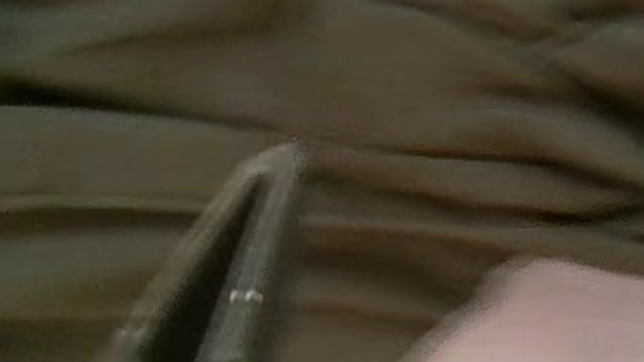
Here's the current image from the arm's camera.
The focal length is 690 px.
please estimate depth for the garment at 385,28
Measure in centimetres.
The camera is 24.4 cm from the garment at 385,28.
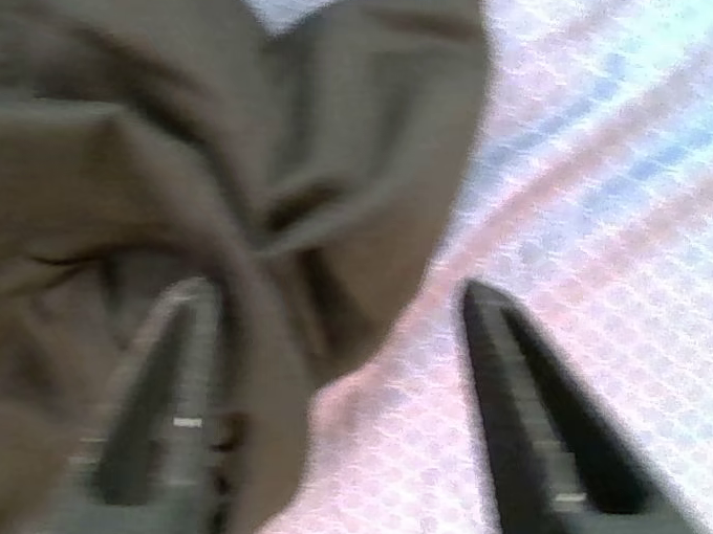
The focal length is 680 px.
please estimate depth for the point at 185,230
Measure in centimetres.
The camera is 13.1 cm from the point at 185,230.
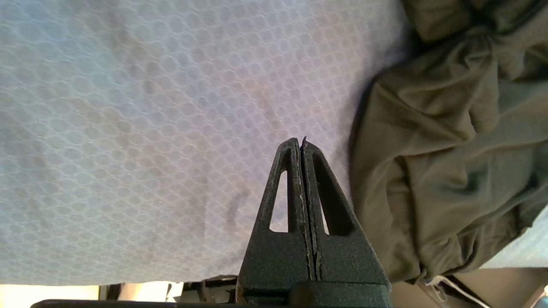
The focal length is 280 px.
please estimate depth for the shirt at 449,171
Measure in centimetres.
The camera is 23.9 cm from the shirt at 449,171.
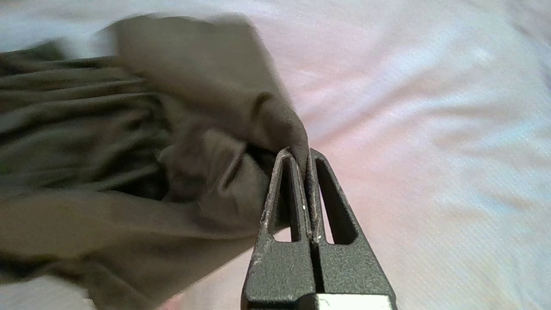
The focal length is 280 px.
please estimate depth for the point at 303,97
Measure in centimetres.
The camera is 33.2 cm from the point at 303,97.
